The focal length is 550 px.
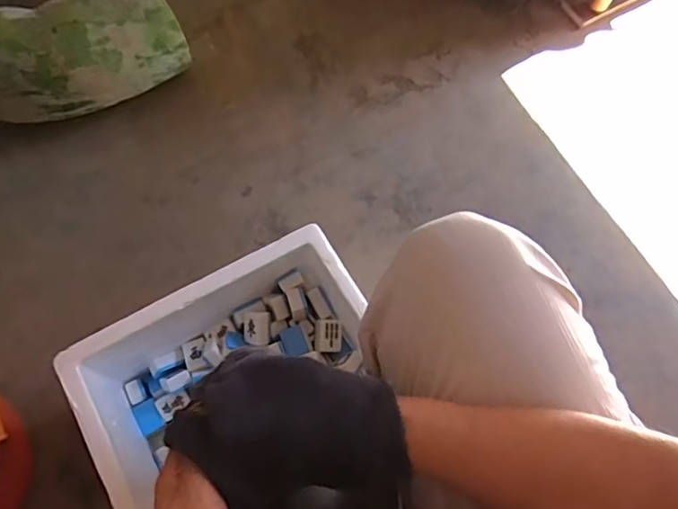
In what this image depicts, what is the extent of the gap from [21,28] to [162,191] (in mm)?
287

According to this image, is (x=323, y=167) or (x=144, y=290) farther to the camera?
(x=323, y=167)

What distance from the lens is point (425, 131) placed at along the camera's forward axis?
37.16 inches

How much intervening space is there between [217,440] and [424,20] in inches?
34.44

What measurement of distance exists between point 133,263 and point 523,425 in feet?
2.143

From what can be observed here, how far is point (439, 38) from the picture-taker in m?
1.001

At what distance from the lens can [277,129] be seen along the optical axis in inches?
35.95

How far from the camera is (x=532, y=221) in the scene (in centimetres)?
88.7

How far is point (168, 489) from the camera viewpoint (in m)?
0.368

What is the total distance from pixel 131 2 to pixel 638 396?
3.065 ft

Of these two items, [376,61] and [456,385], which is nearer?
[456,385]

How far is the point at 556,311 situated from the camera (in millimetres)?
399

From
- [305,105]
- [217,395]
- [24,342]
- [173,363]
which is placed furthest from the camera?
[305,105]

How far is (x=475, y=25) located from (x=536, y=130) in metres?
0.240

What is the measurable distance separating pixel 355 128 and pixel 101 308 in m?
0.494

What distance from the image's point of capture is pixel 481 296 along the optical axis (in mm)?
393

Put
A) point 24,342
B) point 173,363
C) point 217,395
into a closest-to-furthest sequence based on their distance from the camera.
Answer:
point 217,395 → point 173,363 → point 24,342

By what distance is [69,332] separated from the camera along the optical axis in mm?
792

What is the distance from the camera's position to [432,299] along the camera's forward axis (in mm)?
395

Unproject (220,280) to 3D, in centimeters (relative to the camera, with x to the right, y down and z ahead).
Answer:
(-13.3, 2.9, 61.0)

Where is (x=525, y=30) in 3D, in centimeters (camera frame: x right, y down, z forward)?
(35.5, -42.6, 104.1)

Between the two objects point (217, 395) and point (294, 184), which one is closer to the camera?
point (217, 395)

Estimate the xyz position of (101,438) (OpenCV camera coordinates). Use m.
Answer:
(-0.238, 0.184, 0.546)
